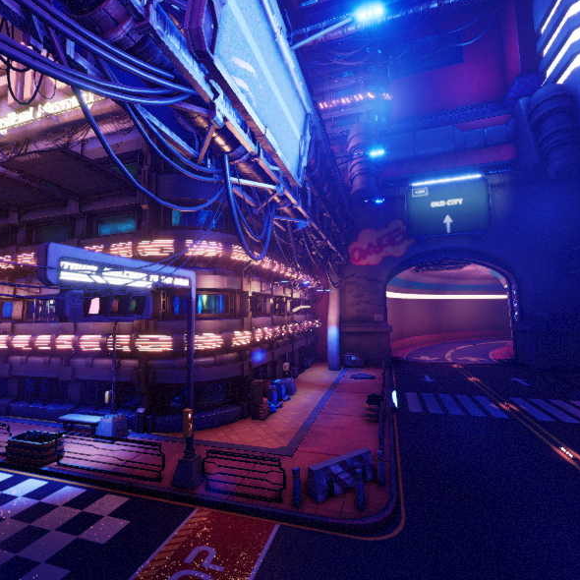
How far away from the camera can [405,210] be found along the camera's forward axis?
32682mm

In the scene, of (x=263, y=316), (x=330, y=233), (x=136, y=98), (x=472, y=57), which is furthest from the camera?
(x=472, y=57)

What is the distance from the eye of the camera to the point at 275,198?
14.2m

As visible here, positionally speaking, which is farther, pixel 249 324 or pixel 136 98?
pixel 249 324

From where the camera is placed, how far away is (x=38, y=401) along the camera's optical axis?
60.3 feet

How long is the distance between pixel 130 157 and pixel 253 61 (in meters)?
12.9

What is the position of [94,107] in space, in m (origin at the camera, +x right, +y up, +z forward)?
(-10.56, 9.87, 16.48)

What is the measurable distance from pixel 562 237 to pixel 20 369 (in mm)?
43455

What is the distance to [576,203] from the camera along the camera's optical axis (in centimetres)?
2919

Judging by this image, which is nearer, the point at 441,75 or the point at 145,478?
the point at 145,478

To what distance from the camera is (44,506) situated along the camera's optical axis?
9.88 metres

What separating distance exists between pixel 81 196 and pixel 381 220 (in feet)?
90.1

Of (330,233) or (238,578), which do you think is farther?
(330,233)

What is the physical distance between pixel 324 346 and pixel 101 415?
24.9 m

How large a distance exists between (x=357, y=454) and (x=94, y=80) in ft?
39.4

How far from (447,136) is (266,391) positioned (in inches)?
1306

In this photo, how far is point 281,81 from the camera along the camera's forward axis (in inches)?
372

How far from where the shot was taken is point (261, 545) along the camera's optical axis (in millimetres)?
8202

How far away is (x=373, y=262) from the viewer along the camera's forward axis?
34.0m

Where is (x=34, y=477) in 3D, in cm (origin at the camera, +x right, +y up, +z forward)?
(-950, -695, 1169)

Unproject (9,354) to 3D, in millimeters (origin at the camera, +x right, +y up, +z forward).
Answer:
(-16972, -3871, 18734)

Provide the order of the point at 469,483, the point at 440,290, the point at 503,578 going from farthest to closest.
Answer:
the point at 440,290, the point at 469,483, the point at 503,578

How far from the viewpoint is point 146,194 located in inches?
301
